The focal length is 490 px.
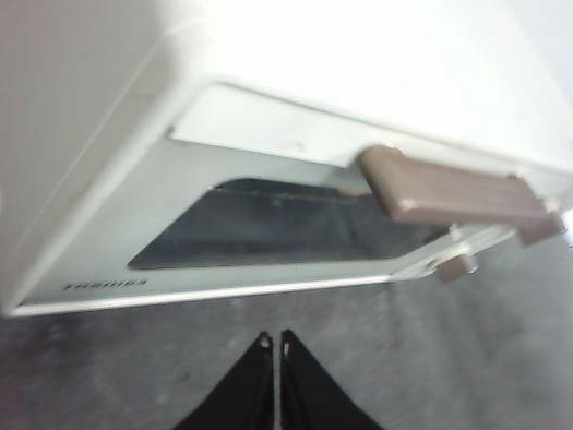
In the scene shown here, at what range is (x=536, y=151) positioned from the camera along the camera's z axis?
0.832ft

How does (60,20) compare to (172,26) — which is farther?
(60,20)

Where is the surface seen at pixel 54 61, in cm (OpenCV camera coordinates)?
(-7.7, -5.1, 16.4)

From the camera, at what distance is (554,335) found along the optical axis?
678 millimetres

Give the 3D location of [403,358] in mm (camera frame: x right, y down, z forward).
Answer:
(104, 129, 443)

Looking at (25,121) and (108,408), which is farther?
(108,408)

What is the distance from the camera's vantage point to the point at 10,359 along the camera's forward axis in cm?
24.1

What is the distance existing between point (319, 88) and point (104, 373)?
20.8 centimetres

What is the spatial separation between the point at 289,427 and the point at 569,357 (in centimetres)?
71.3

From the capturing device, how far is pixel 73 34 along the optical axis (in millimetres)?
152

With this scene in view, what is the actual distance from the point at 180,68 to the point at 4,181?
12.7cm

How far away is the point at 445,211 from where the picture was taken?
187 mm

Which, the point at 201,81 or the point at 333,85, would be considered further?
the point at 333,85

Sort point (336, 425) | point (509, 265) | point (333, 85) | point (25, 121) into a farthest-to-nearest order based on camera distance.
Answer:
point (509, 265) > point (25, 121) > point (333, 85) > point (336, 425)

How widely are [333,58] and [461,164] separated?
92mm

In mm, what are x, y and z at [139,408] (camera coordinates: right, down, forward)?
(-81, 107, 270)

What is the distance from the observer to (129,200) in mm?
160

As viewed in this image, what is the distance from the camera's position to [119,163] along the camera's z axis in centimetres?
13.8

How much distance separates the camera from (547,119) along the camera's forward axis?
0.979 ft

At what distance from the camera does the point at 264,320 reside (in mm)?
360

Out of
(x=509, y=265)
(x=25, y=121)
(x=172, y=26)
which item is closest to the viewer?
(x=172, y=26)

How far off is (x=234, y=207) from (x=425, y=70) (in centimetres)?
19.4

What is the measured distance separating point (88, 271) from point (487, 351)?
1.535 feet
